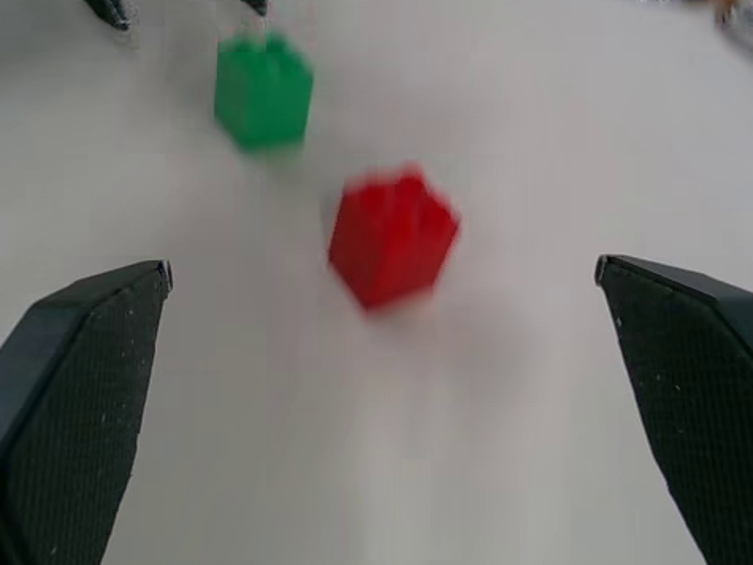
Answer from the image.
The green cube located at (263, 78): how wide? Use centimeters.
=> around 4.2 cm
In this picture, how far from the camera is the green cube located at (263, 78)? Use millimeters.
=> around 247 mm
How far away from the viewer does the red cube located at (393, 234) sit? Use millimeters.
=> around 199 mm
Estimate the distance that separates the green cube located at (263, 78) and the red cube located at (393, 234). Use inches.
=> around 3.6 in
